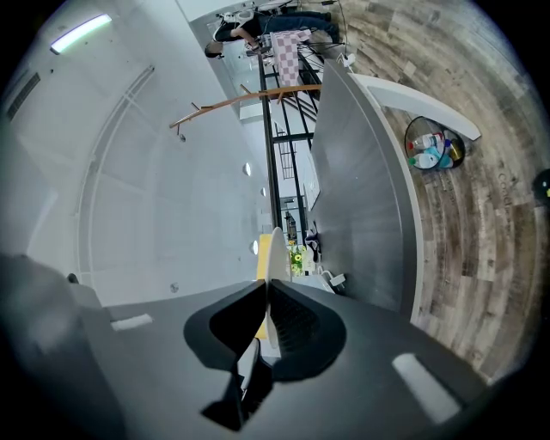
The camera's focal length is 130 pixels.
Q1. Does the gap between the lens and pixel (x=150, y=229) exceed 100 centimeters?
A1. Yes

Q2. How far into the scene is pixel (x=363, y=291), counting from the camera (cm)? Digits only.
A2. 19.3

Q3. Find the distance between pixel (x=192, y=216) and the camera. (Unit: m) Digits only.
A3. 3.412

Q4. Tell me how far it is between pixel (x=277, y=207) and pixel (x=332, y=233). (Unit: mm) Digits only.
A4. 697

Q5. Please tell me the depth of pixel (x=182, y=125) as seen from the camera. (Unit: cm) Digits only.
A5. 285.2

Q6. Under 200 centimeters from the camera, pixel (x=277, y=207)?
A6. Yes

